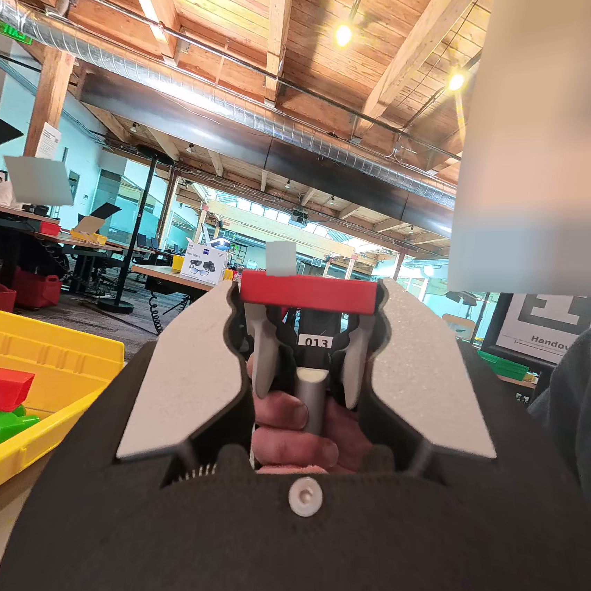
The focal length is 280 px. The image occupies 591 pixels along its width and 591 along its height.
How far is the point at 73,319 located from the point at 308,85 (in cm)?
383.1

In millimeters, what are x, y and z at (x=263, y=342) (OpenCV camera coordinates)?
(-20, 31, 180)

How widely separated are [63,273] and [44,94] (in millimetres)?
2225

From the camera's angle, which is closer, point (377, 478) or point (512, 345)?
point (377, 478)

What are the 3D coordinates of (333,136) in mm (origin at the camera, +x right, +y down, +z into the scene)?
(506, -2055, 3680)

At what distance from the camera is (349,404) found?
16.6 cm

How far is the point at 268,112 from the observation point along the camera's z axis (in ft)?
11.490

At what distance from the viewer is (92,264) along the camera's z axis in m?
3.741

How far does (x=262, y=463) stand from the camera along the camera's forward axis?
186 millimetres

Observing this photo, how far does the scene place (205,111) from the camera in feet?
12.887

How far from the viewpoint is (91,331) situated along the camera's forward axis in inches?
101.69

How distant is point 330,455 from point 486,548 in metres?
0.158

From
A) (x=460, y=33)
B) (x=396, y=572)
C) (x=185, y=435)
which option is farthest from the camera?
(x=460, y=33)

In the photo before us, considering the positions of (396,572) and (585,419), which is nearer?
(396,572)

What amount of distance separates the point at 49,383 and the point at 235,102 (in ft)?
12.764

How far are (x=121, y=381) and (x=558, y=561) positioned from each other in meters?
0.097

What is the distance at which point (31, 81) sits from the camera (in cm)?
517.9

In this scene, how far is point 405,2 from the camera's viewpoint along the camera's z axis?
238.9 centimetres

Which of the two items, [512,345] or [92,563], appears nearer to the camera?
[92,563]

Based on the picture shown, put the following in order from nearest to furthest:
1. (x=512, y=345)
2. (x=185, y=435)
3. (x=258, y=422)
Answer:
(x=185, y=435) → (x=258, y=422) → (x=512, y=345)

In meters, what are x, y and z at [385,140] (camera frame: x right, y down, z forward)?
(1.299, -2.212, 4.022)

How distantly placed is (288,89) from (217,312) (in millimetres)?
4505

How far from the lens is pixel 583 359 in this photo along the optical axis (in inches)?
10.73
